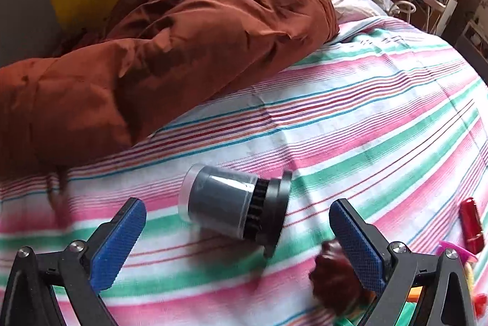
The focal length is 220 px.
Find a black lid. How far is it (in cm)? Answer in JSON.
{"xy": [276, 211], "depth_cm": 11.0}
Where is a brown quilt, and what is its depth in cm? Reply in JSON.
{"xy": [167, 27], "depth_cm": 17.6}
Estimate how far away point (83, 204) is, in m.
0.146
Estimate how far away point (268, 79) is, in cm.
23.2
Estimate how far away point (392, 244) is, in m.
0.064
